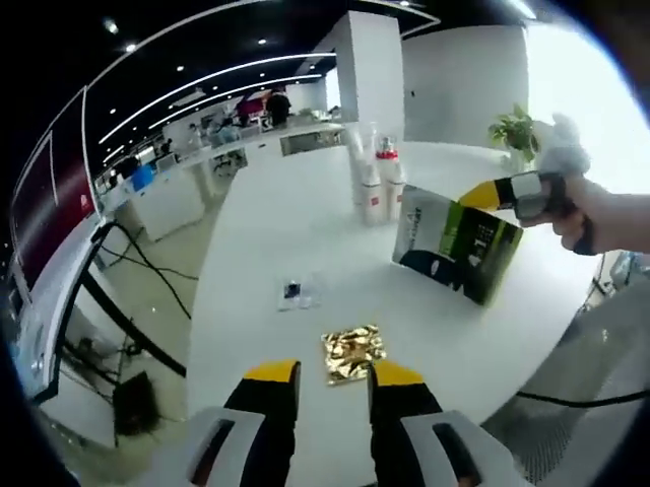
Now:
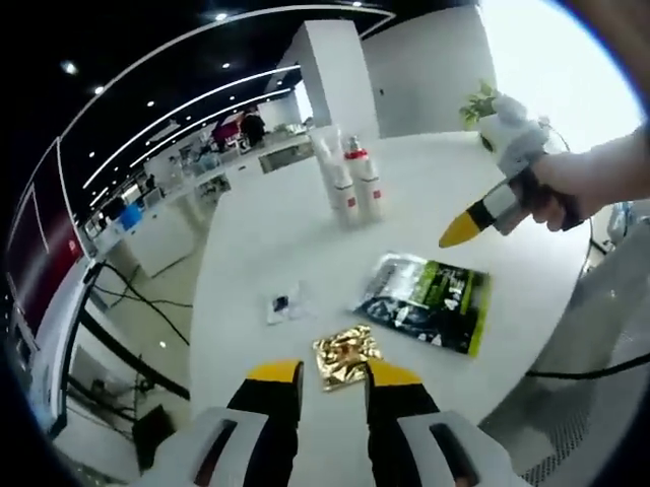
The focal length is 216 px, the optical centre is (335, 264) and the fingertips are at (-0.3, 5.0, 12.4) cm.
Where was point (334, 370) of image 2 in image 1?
[339, 366]
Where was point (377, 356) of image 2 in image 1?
[382, 356]
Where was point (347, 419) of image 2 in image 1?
[350, 416]
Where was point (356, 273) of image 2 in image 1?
[371, 271]
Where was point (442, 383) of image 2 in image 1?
[440, 387]
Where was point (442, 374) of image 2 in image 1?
[442, 377]
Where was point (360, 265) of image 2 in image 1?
[375, 263]
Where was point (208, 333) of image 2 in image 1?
[213, 311]
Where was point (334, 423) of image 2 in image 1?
[334, 418]
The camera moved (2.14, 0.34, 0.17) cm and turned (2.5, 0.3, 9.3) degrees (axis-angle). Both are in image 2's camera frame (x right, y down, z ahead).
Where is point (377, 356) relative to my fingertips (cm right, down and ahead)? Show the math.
Same point in image 1: (382, 356)
Lens distortion: too large to triangulate
Estimated depth ≈ 19.8 cm
Right of the camera ≈ 4.2 cm
Down from the camera ≈ 9.2 cm
Offset = (right, down, depth) - fingertips = (4.2, 9.2, 19.8) - (-0.3, 5.0, 12.4) = (4.5, 4.2, 7.4) cm
Between the fingers? no
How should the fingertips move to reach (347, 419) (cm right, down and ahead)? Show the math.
Same point in image 1: (350, 416)
Lens distortion: too large to triangulate
Estimated depth ≈ 15.5 cm
Right of the camera ≈ 1.1 cm
Down from the camera ≈ 13.8 cm
Offset = (right, down, depth) - fingertips = (1.1, 13.8, 15.5) - (-0.3, 5.0, 12.4) = (1.4, 8.8, 3.1) cm
Between the fingers? no
